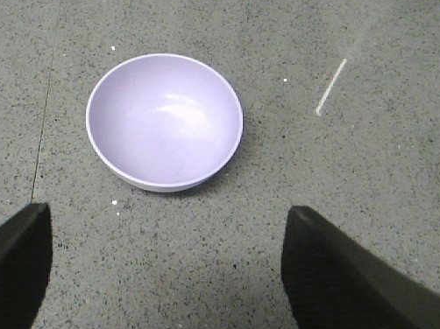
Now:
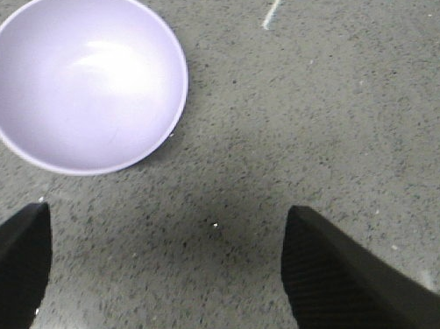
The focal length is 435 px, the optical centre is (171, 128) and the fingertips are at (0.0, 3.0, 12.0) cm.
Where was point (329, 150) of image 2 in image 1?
[369, 201]
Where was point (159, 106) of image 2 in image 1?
[217, 145]
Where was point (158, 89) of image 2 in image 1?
[218, 133]
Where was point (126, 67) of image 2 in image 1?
[193, 116]
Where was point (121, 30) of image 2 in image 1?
[192, 86]
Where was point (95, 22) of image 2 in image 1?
[173, 79]
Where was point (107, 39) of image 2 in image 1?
[180, 93]
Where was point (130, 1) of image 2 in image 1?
[202, 65]
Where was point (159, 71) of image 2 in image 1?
[219, 119]
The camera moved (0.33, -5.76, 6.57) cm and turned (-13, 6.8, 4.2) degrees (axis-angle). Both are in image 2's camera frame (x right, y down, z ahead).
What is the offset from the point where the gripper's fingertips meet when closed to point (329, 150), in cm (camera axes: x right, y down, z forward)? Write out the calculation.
Match in image 1: (369, 201)
Lens distortion: small
With the camera's turn undone = (369, 201) rotated by (13, -6.8, -4.2) degrees = (309, 88)
Shift in y = 88 - 150 = -62 px
Pixels from centre = 88 - 128 = -40 px
Depth = (focal length * move down - pixels from centre * move ahead) / shift = (435 * (-5.76) - (-40) * 6.57) / (-62) = (-2505.6 - (-262.8)) / (-62) = -2242.8 / (-62) = 36.2 cm
Right of the camera = (x - centre x) * depth / focal length = (329 - 171) * 36.2 / 435 = 13.1 cm
Down from the camera = (y - centre y) * depth / focal length = (150 - 128) * 36.2 / 435 = 1.8 cm
From the fingertips = (right, down, depth) - fingertips = (13.1, 1.8, 36.2) - (0.0, 3.0, 12.0) = (13.1, -1.2, 24.2) cm
Between the fingers? no
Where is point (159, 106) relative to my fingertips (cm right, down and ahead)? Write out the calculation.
Match in image 1: (217, 145)
Lens distortion: small
With the camera's turn undone = (217, 145) rotated by (13, -6.8, -4.2) degrees = (163, 44)
Shift in y = 44 - 106 = -62 px
Pixels from centre = 44 - 128 = -84 px
Depth = (focal length * move down - pixels from centre * move ahead) / shift = (435 * (-5.76) - (-84) * 6.57) / (-62) = (-2505.6 - (-551.88)) / (-62) = -1953.72 / (-62) = 31.5 cm
Right of the camera = (x - centre x) * depth / focal length = (159 - 171) * 31.5 / 435 = -0.9 cm
Down from the camera = (y - centre y) * depth / focal length = (106 - 128) * 31.5 / 435 = -1.6 cm
From the fingertips = (right, down, depth) - fingertips = (-0.9, -1.6, 31.5) - (0.0, 3.0, 12.0) = (-0.9, -4.6, 19.5) cm
Between the fingers? no
